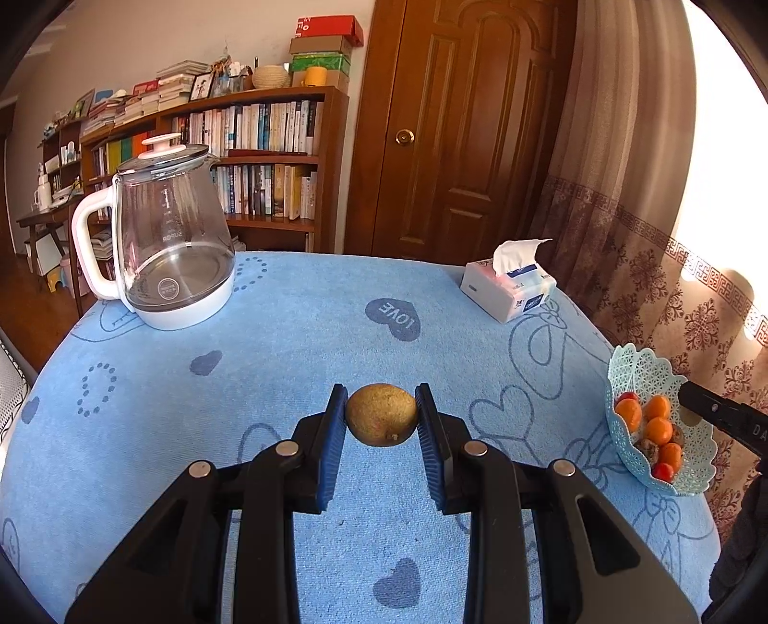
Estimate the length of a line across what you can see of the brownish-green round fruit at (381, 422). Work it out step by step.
Real span ≈ 2.5 cm
Endpoints: (381, 383), (381, 447)
Span in the image = 447 - 383 = 64 px
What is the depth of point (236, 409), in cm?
21.2
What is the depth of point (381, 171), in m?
1.119
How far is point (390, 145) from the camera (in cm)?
105.3
